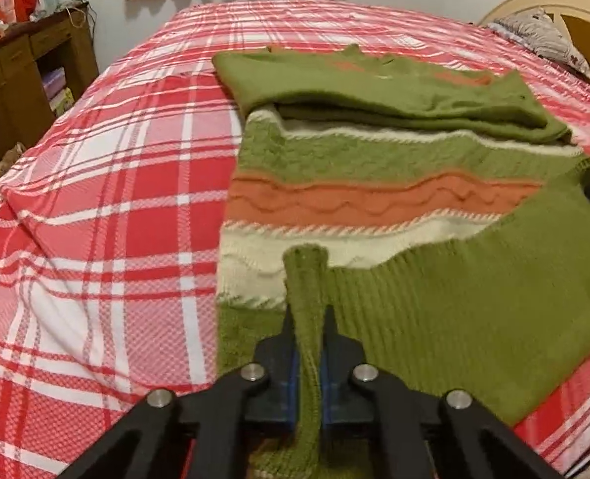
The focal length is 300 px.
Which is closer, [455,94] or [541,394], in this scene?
[541,394]

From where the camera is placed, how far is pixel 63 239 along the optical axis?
141 mm

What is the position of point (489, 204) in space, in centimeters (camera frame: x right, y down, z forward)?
(12.9, -2.3, 16.9)

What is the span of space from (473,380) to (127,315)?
0.15 m

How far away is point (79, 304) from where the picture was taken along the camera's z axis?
0.12 metres

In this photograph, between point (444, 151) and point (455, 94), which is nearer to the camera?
point (444, 151)

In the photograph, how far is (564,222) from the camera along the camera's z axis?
0.486 feet

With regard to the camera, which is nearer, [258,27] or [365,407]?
[365,407]

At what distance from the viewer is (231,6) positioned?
34.71 inches

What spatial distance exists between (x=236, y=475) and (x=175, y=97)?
0.964 ft

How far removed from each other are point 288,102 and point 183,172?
0.09 m

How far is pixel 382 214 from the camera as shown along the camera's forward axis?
158mm

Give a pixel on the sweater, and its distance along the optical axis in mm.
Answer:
(367,157), 189 mm

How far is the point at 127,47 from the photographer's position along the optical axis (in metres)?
1.63

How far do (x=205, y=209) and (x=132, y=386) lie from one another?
10.0 centimetres

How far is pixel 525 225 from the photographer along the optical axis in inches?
5.99

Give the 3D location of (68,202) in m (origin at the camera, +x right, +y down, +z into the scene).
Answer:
(-0.153, -0.024, 0.160)

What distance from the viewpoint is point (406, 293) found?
0.412ft
